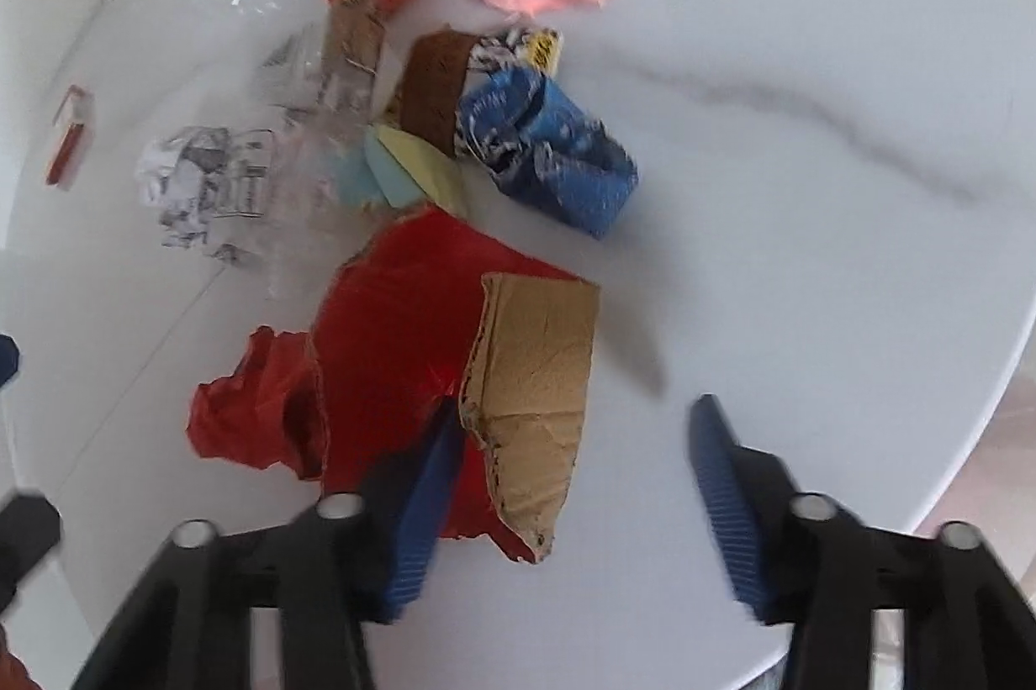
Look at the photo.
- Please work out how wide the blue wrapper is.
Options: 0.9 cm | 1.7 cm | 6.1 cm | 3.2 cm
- 3.2 cm
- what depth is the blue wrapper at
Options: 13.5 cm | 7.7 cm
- 13.5 cm
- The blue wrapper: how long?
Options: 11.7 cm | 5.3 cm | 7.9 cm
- 5.3 cm
